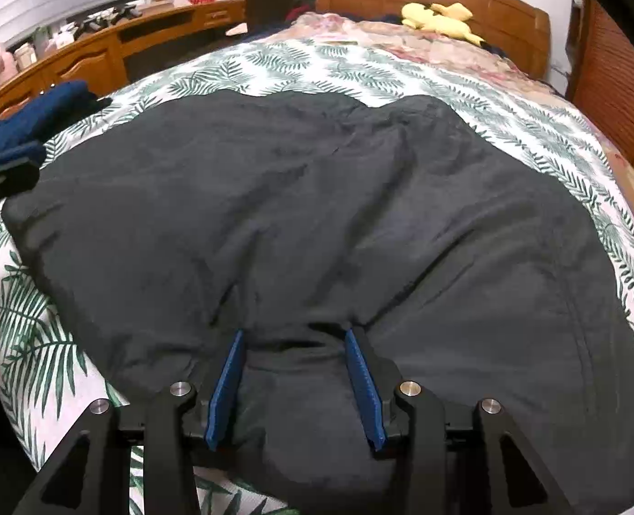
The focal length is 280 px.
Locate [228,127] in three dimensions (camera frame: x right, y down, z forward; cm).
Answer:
(-7.5, -11.5, 21.8)

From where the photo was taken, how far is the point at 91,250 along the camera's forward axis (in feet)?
0.40

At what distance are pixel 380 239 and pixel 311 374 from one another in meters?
0.07

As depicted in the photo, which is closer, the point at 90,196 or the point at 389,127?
the point at 90,196

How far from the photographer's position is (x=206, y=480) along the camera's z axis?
3.11 inches

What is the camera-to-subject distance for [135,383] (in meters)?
0.09

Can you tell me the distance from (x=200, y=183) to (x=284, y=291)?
0.10 meters

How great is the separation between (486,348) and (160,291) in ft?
0.50

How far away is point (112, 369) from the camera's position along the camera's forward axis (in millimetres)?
96

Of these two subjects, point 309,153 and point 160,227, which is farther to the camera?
point 309,153

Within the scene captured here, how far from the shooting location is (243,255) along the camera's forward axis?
0.13 meters

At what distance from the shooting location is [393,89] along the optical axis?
0.42 metres

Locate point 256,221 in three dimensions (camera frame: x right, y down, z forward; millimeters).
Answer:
(-31, -19, 144)

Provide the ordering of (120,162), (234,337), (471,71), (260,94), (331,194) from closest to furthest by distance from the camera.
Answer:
(234,337)
(331,194)
(120,162)
(260,94)
(471,71)

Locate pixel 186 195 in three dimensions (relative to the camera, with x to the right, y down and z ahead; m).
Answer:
(-0.078, -0.038, 0.154)

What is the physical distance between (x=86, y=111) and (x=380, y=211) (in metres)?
0.55

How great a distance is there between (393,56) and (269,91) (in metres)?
0.50

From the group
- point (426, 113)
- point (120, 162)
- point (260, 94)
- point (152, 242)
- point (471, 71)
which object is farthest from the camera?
point (471, 71)

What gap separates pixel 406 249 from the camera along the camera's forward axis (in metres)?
0.13

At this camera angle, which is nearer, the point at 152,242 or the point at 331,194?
the point at 152,242

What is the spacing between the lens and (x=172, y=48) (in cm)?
104.1

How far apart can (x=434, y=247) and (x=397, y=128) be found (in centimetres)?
13.4

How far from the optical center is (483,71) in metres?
0.76
